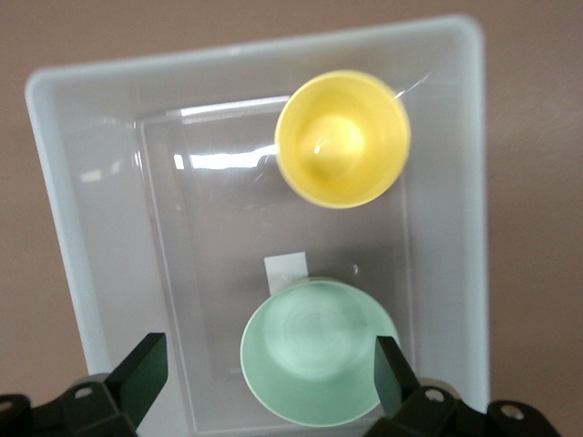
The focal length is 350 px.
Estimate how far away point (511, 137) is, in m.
0.283
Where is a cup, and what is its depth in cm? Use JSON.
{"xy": [342, 138], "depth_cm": 28.5}
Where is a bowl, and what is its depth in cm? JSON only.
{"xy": [320, 350], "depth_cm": 31.4}
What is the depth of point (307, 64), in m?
0.210
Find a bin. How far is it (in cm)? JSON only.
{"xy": [63, 228], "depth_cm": 20.2}
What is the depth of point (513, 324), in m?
0.307
